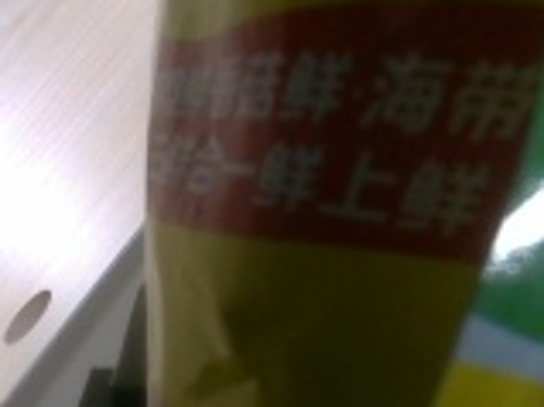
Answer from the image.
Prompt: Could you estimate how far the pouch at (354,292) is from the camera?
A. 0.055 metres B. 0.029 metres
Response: A.

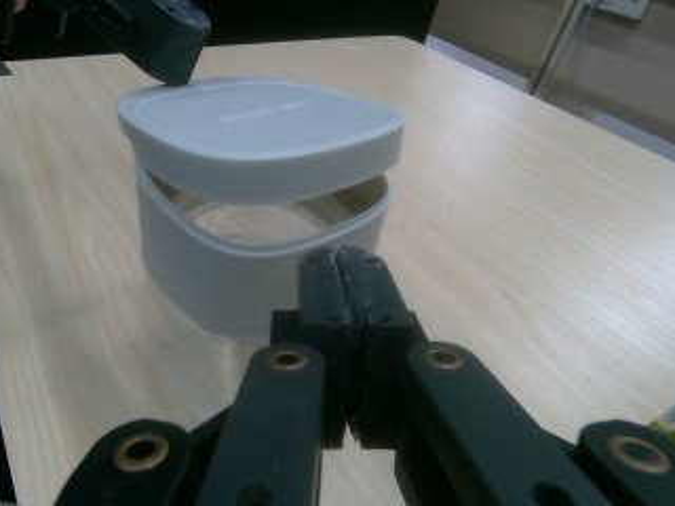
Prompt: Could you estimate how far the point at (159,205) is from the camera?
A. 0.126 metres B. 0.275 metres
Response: A.

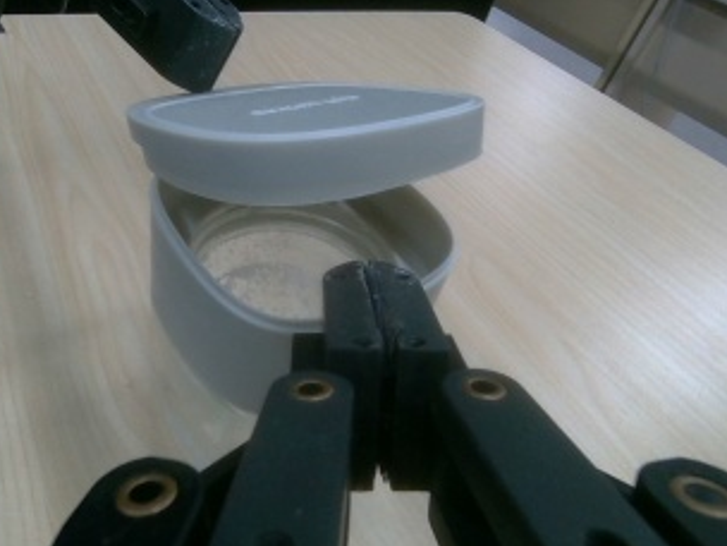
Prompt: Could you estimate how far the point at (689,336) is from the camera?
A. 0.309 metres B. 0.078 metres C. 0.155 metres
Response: A.

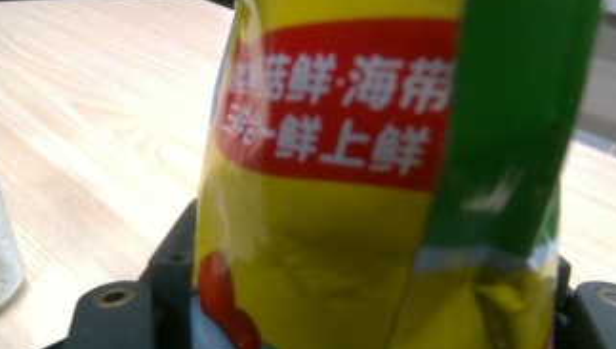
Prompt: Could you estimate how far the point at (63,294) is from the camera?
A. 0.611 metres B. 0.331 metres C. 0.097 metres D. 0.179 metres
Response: D.

